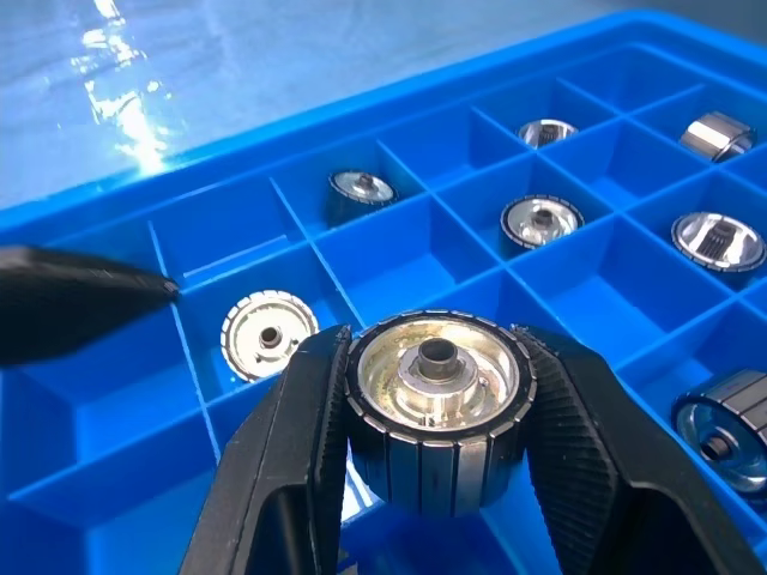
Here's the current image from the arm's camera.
Pushing the blue tray seen at (121,514) to the small ribbed silver metal roller moves it, in depth from the camera, closer
For the blue tray seen at (121,514) to get to the small ribbed silver metal roller, it must be dragged across the image to the right.
The blue tray seen at (121,514) is the target; the vertical direction the small ribbed silver metal roller needs to travel in the image is down.
